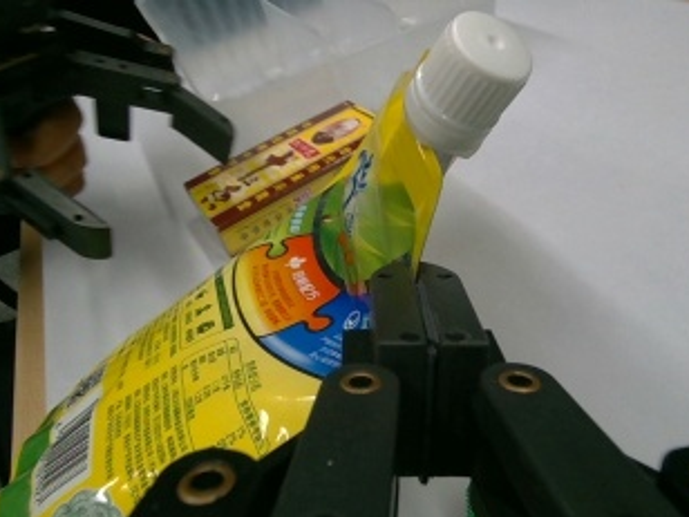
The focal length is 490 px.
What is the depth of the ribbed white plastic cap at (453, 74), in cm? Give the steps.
True size ~ 2.0 cm
Edges: (425, 54), (503, 111)
Apparent size = sqrt((503 - 425)**2 + (111 - 54)**2) = 97 px
Depth = focal length * true size / apparent size = 490 * 2.0 / 97 = 10.1 cm
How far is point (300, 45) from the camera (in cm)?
36.6
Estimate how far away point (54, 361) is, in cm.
23.6
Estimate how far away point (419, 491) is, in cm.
16.3
